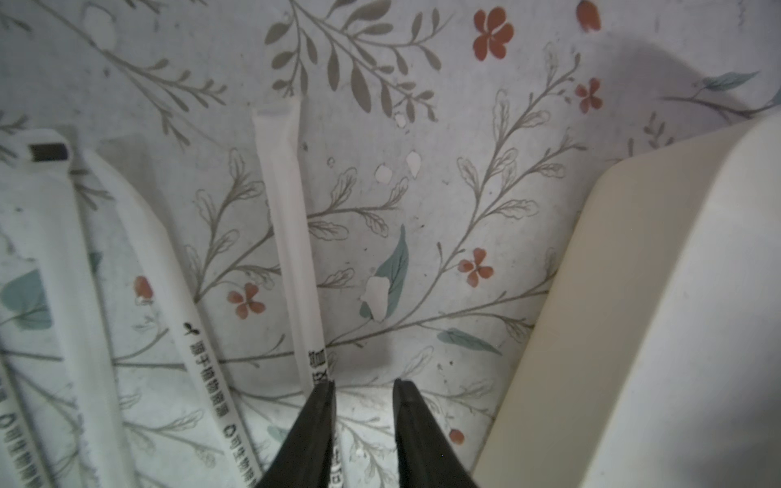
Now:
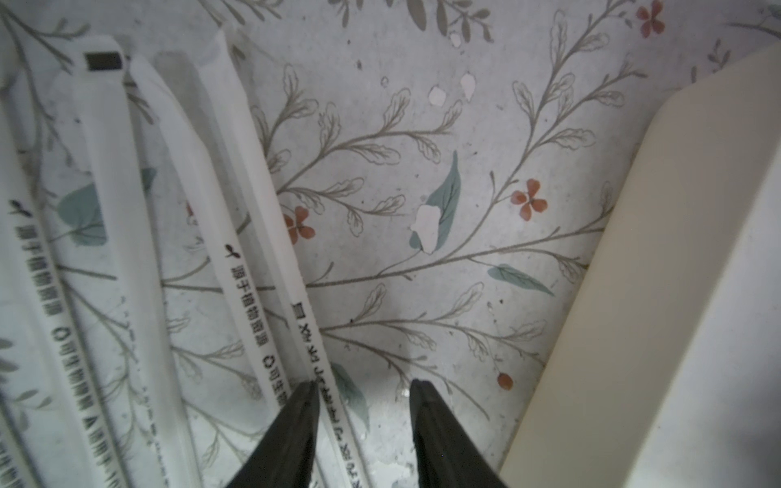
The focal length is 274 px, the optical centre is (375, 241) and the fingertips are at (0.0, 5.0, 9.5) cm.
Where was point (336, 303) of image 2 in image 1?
[288, 372]
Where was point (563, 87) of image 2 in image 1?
[507, 161]
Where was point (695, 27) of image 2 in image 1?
[631, 102]
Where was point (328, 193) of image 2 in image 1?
[277, 269]
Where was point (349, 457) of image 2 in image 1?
out of view
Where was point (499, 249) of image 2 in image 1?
[447, 314]
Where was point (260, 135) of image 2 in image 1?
[208, 217]
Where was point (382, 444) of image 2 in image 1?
out of view
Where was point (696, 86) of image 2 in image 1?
[631, 161]
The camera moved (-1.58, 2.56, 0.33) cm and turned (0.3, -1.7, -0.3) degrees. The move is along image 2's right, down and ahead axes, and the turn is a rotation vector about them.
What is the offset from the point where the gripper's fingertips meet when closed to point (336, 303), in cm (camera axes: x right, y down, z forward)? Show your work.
Match in image 1: (288, 372)
Lens distortion: small
Corrected for the turn = (288, 372) rotated by (-0.3, 1.7, 0.3) degrees = (296, 372)
Shift in y = 372 − 303 = 69 px
Pixels from centre = 372 − 241 = 131 px
Depth = (focal length × move down − pixels from centre × move ahead) ÷ shift = (274 × 2.56 − 131 × 0.33) ÷ 69 = (701.44 − 43.23) ÷ 69 = 658.21 ÷ 69 = 9.5 cm
Right of the camera ≈ -1.3 cm
Down from the camera ≈ 2.0 cm
Offset = (right, down, depth) − fingertips = (-1.3, 2.0, 9.5) − (0.0, 5.0, 9.5) = (-1.3, -3.0, 0.0) cm
Between the fingers? no
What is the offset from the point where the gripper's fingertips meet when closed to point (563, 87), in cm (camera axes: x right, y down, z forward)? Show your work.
Match in image 1: (507, 161)
Lens distortion: small
Corrected for the turn = (507, 161) rotated by (-0.3, 1.7, 0.3) degrees = (517, 162)
Shift in y = 162 − 87 = 75 px
Pixels from centre = 162 − 241 = -79 px
Depth = (focal length × move down − pixels from centre × move ahead) ÷ shift = (274 × 2.56 − (-79) × 0.33) ÷ 75 = (701.44 − (-26.07)) ÷ 75 = 727.51 ÷ 75 = 9.7 cm
Right of the camera ≈ 6.7 cm
Down from the camera ≈ -5.1 cm
Offset = (right, down, depth) − fingertips = (6.7, -5.1, 9.7) − (0.0, 5.0, 9.5) = (6.7, -10.1, 0.2) cm
Between the fingers? no
